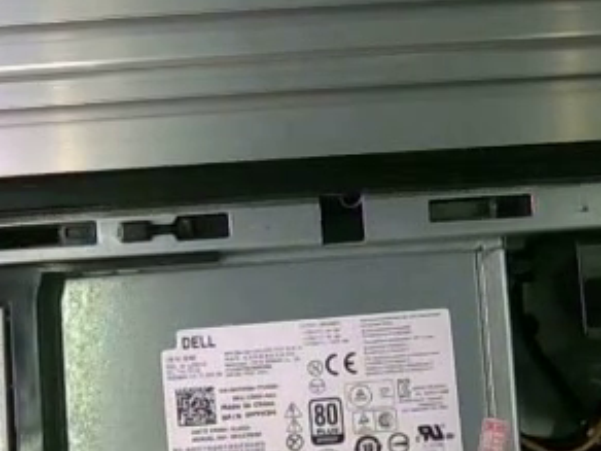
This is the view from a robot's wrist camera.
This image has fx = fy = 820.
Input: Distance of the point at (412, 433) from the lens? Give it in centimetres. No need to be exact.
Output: 21 centimetres
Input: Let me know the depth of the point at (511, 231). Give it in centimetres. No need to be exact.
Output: 21 centimetres
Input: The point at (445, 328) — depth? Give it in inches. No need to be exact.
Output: 9 inches
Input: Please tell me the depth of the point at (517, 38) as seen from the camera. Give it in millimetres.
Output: 398 millimetres
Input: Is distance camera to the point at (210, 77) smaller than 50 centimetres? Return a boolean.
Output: true
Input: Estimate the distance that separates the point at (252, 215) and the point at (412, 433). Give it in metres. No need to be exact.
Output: 0.07 metres
